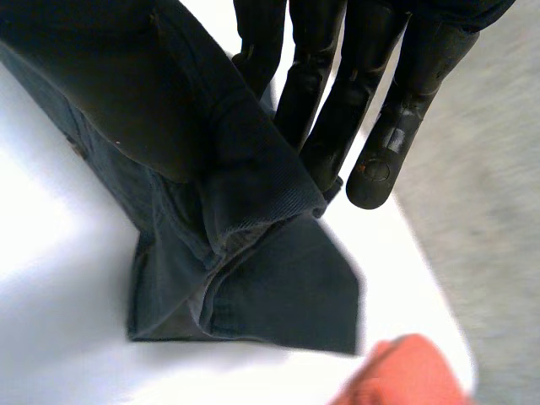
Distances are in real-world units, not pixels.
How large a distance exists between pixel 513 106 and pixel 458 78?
3.84 inches

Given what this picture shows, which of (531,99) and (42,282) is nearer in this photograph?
(42,282)

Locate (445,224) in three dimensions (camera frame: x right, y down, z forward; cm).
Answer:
(33.3, 4.5, 61.6)

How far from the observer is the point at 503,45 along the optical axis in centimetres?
52.0

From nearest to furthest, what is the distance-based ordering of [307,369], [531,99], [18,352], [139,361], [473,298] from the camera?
1. [18,352]
2. [139,361]
3. [307,369]
4. [531,99]
5. [473,298]

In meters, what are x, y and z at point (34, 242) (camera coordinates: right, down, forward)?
(-0.158, 0.029, 0.223)

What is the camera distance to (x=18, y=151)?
23.8cm

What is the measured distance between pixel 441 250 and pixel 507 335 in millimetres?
175

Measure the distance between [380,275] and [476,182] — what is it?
0.818 feet

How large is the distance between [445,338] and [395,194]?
275 mm

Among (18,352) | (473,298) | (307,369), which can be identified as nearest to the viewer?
(18,352)

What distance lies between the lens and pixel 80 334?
8.68 inches

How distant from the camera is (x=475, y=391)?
0.624m

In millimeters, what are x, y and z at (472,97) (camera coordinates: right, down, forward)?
(348, -173, 557)

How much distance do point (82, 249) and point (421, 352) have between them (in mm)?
395

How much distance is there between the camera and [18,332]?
0.201 metres

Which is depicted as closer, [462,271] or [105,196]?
[105,196]

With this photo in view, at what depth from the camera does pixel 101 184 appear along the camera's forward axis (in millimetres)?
271

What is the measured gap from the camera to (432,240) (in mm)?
636

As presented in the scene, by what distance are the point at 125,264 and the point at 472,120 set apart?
583mm

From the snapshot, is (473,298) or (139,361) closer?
(139,361)

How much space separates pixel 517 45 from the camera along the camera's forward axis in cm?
50.9

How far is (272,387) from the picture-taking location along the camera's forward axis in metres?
0.301
